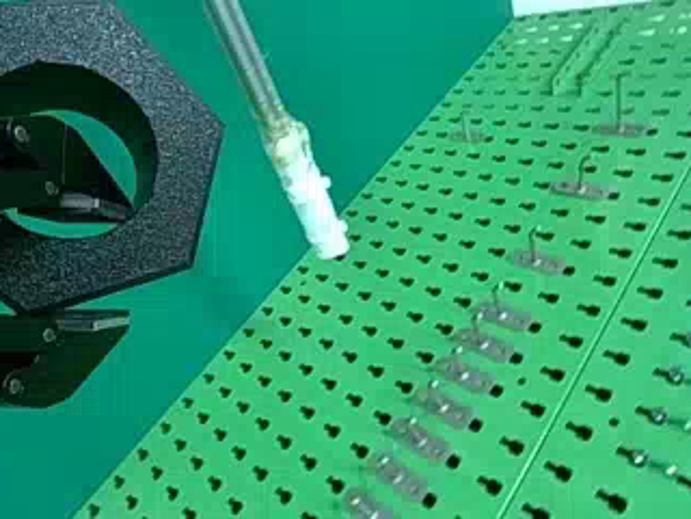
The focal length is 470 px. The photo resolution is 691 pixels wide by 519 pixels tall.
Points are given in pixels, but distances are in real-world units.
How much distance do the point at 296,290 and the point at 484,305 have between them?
324 millimetres

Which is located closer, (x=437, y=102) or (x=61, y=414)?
(x=61, y=414)

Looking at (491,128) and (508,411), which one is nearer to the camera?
(508,411)

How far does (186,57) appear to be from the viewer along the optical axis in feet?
2.147

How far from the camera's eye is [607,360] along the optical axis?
21.52 inches

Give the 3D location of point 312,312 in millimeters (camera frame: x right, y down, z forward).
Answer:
(-57, 88, 773)

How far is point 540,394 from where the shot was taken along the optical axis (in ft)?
1.797

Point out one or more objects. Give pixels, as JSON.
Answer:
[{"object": "nut", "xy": [169, 161]}]

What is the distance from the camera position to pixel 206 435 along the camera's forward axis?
68.6 cm

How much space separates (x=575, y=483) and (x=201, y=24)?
0.735 m

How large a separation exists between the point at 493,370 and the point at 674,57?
0.689 m

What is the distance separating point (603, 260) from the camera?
0.635 metres

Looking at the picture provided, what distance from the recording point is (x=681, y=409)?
0.486m

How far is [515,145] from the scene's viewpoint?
0.860m

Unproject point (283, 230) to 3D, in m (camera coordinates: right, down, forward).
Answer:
(-0.112, -0.052, 0.833)

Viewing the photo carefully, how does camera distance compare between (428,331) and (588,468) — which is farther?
(428,331)

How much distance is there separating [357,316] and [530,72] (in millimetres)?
664

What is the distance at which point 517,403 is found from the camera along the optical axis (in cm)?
55.1
